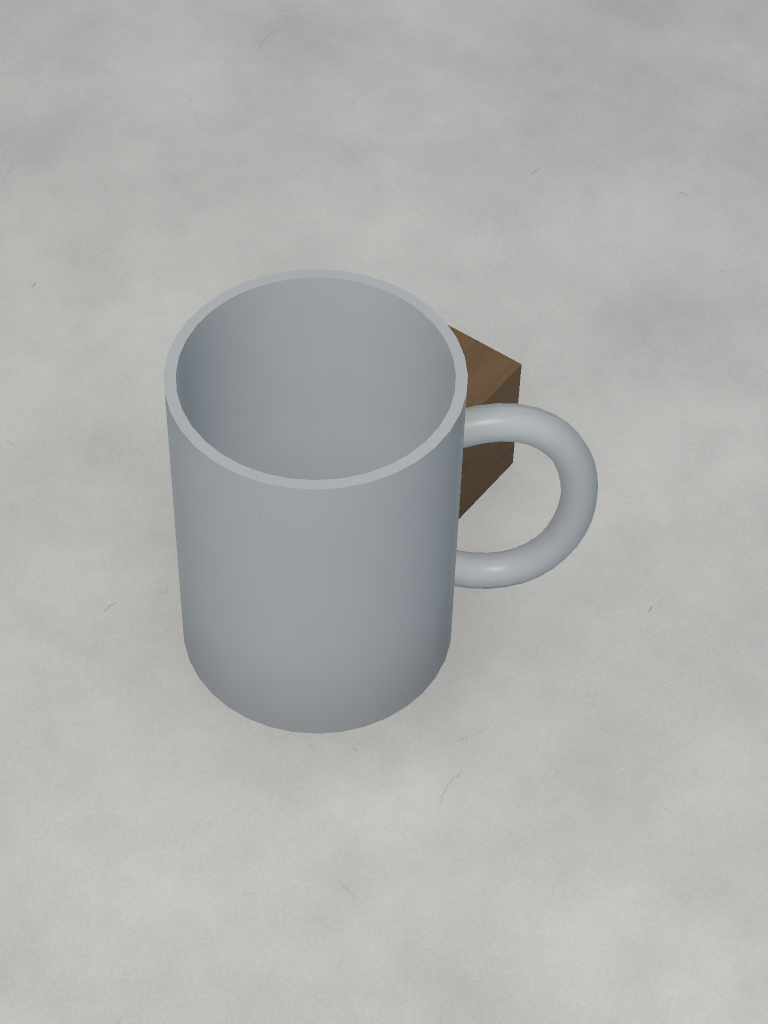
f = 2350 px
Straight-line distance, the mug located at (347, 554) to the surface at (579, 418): 15.7cm.
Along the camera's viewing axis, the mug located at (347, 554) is 58.6cm out.
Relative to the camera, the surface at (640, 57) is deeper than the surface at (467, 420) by 23.4cm.
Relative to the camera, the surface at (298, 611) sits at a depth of 60.2cm.
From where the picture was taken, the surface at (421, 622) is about 62.6cm away.
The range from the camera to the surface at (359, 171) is 79.3cm.
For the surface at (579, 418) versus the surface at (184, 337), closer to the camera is the surface at (184, 337).
